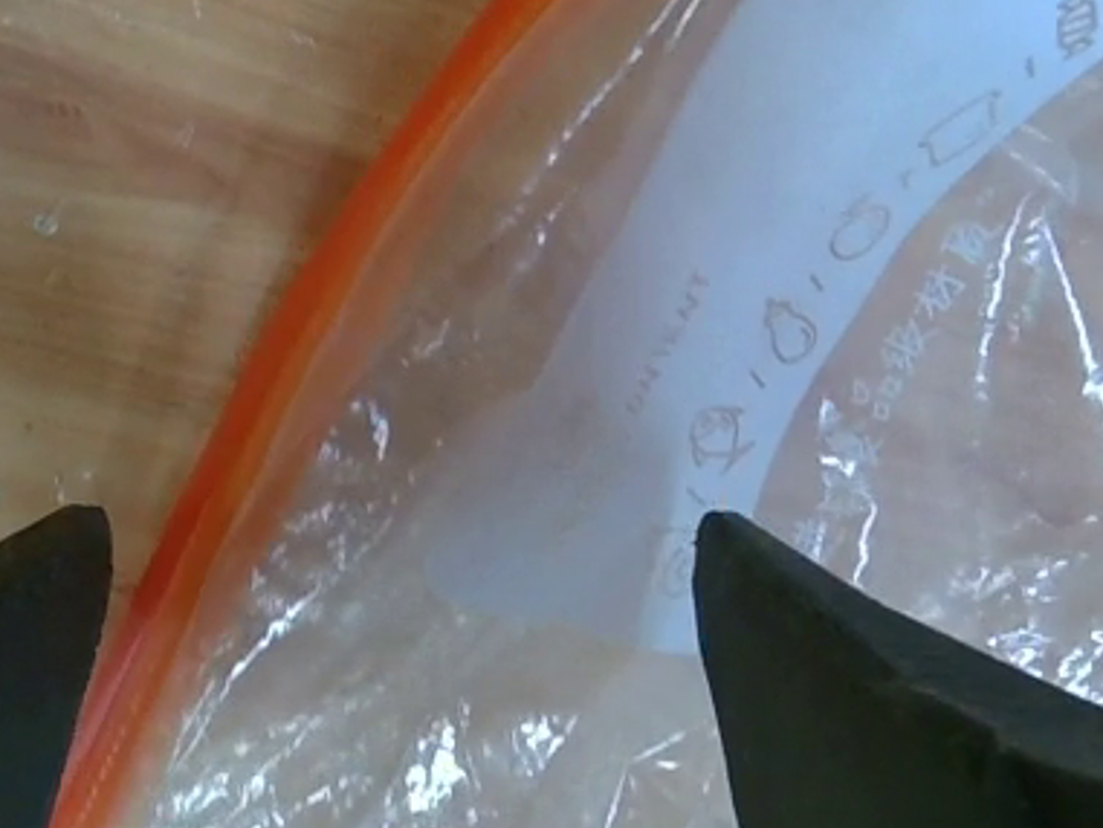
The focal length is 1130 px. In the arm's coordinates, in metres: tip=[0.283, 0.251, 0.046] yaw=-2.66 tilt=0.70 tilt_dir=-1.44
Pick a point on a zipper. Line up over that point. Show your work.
Zipper: at (285, 331)
Spot straight below the gripper: (351, 479)
Offset right in the picture ≈ -0.009 m
Offset up in the picture ≈ 0.024 m
Picture right, in the arm's axes = (cos(yaw), sin(yaw)) = (cos(-2.66), sin(-2.66)) = (-0.886, -0.463)
Picture up, in the arm's axes = (-sin(yaw), cos(yaw)) = (0.463, -0.886)
Move = offset right * picture right + offset up * picture up = -0.009 * (-0.886, -0.463) + 0.024 * (0.463, -0.886) = (0.019, -0.017) m
Goal = tip + move = (0.283, 0.251) + (0.019, -0.017) = (0.302, 0.234) m
Distance to move = sqrt(0.019^2 + (-0.017)^2) = 0.025 m
Lined up to begin with (within 0.02 m)? 0.025 >= 0.02, so no
